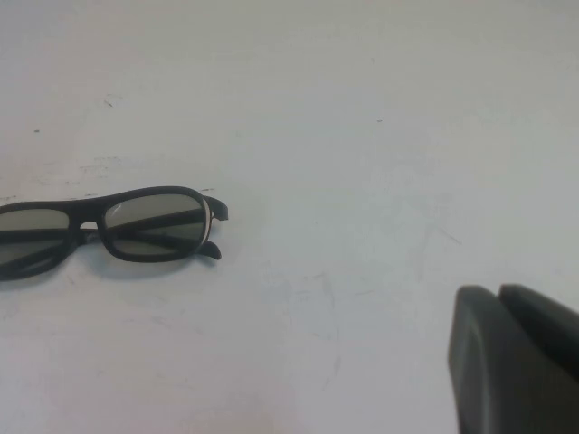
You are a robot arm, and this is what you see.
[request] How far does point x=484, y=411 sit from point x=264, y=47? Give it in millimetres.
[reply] 473 millimetres
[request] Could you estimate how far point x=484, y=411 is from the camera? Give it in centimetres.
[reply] 9.7 centimetres
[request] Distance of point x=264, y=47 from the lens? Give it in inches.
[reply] 20.6 inches
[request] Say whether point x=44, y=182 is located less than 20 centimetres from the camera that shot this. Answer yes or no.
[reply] no
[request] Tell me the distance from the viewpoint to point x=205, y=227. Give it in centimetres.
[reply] 31.0 centimetres
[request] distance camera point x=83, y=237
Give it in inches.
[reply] 12.9 inches
